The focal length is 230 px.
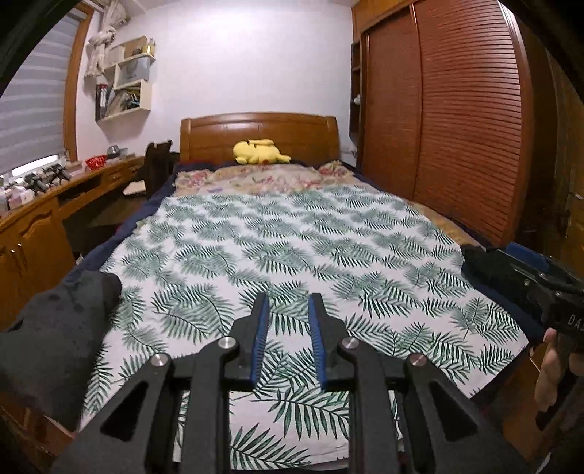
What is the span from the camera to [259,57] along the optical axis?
1566mm

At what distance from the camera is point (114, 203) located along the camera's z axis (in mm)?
1292

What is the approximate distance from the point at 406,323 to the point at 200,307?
0.429m

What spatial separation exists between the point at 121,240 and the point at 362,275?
0.841 metres

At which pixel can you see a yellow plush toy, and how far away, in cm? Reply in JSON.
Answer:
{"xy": [261, 151], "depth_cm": 171.3}

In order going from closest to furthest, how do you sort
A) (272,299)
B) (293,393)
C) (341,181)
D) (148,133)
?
1. (293,393)
2. (272,299)
3. (341,181)
4. (148,133)

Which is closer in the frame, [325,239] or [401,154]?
[325,239]

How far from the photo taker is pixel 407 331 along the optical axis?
1.223 feet

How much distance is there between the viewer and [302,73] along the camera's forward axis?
5.600 ft

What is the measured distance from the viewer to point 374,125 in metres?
1.496

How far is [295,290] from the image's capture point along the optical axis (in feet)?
1.660

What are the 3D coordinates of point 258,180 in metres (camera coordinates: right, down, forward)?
(-0.221, -0.437, 1.538)

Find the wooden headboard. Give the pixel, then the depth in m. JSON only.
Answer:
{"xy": [259, 131], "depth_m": 1.827}

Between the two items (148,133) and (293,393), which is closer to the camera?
(293,393)

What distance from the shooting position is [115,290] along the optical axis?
1.281ft

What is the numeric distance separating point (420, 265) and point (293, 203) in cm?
64.2

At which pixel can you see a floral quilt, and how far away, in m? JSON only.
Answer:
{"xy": [263, 181], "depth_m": 1.535}

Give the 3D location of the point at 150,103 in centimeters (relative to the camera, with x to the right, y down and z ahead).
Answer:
(-132.7, -131.6, 151.5)

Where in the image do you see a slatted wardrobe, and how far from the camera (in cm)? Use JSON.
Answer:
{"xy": [456, 128], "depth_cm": 74.9}

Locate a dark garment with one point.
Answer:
[55, 328]

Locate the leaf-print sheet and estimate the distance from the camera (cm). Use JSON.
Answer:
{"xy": [292, 237], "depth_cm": 74.4}

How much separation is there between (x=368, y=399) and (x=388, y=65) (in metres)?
1.816

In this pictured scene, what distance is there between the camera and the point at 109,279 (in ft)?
1.247
